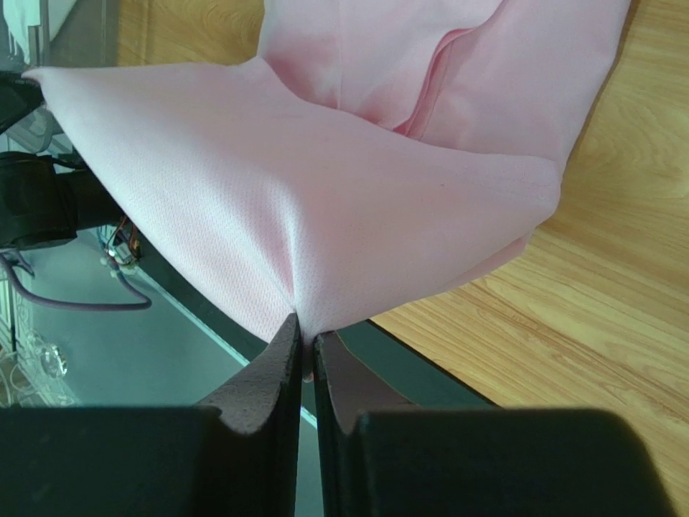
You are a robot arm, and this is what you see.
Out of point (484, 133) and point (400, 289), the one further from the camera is point (484, 133).
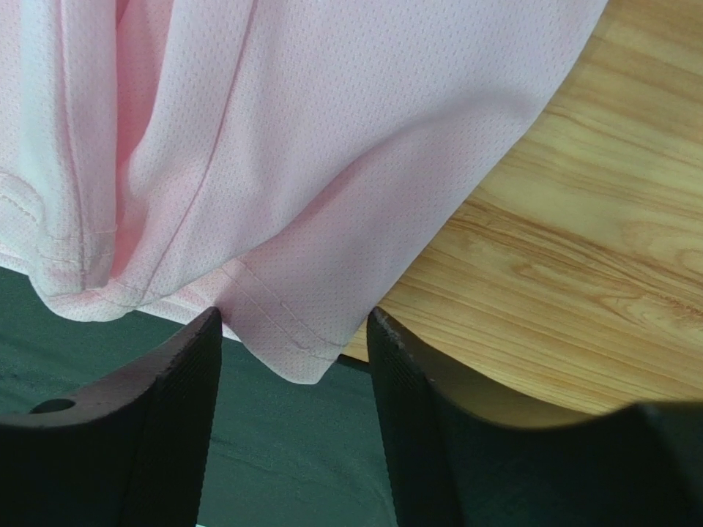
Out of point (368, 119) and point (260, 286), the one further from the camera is point (260, 286).
